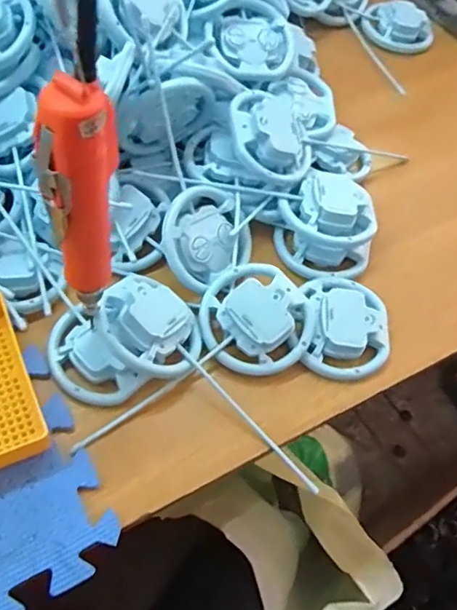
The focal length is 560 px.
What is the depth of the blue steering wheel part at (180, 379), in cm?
49.7
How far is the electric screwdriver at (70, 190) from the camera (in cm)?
35.8
